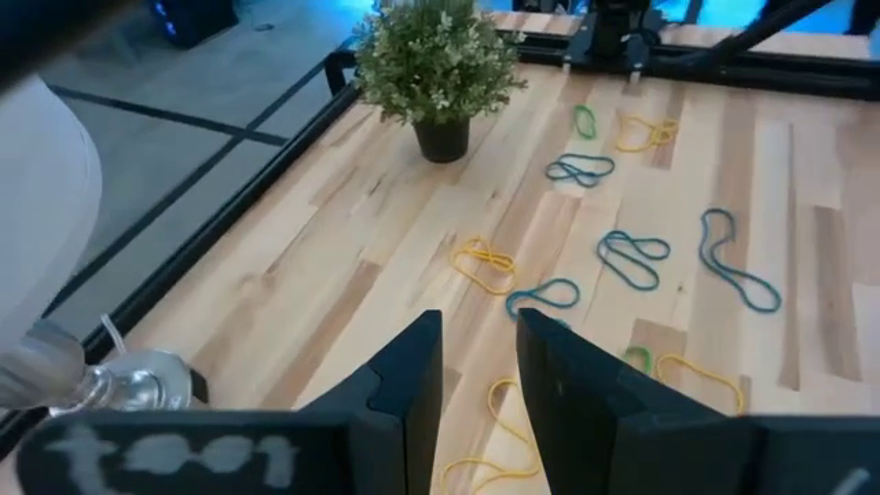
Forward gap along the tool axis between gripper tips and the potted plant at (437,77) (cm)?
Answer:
In the pointing direction, the distance still to close between the jaws and the potted plant at (437,77) is 40.7 centimetres.
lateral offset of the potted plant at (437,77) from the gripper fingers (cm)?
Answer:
Lining my fingers up with the potted plant at (437,77) takes a sideways move of 1.7 centimetres left.
